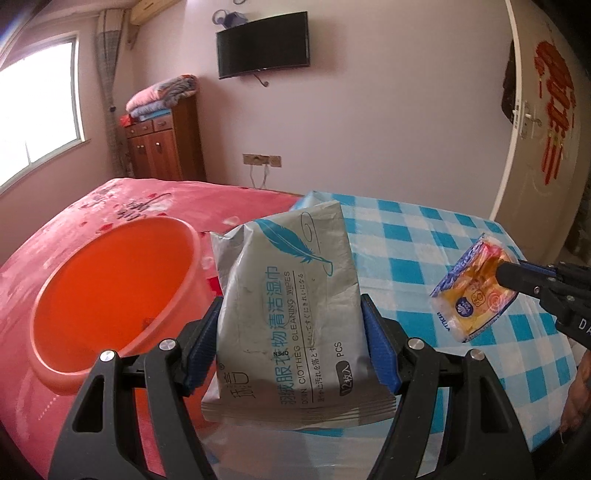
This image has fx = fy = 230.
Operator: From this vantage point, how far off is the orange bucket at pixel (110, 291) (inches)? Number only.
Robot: 8.7
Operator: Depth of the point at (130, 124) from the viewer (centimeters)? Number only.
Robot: 162.4
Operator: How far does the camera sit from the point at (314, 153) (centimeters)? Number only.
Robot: 154.6
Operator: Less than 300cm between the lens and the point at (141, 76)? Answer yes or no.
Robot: yes
